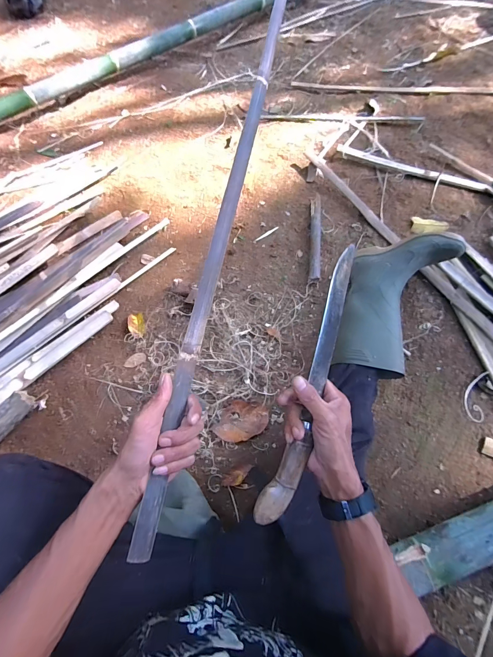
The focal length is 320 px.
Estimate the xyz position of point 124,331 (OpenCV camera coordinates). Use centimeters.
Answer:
(-33.7, 0.9, 88.0)

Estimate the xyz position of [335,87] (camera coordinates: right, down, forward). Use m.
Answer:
(0.391, -1.060, 1.396)

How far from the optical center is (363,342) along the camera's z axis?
71.9 cm

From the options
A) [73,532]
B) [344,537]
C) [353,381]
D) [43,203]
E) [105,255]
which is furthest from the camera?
[43,203]

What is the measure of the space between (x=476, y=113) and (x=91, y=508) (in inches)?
68.28

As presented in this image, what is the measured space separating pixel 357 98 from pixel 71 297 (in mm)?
1359

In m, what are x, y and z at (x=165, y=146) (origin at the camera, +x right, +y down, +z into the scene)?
(-0.312, -0.703, 1.224)

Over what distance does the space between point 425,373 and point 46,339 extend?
97.8 centimetres

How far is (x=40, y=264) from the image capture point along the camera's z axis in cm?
93.7

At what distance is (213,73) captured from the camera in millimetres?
1453

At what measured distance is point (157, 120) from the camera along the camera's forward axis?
1.293 m

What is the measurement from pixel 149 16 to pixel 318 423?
241.2 cm

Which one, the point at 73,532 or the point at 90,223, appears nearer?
the point at 73,532

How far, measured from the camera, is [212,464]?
2.369 feet

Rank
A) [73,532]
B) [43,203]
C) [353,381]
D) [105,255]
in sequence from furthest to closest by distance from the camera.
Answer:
1. [43,203]
2. [105,255]
3. [353,381]
4. [73,532]

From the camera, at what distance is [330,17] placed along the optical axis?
166.2 centimetres

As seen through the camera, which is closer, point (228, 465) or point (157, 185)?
point (228, 465)

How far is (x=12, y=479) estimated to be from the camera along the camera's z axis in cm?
37.4

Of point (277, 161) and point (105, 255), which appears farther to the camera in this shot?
point (277, 161)

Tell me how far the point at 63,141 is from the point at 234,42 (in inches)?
41.63

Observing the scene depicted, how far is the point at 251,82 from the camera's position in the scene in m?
1.459

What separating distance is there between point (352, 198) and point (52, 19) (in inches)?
78.53

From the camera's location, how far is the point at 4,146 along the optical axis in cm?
125.6
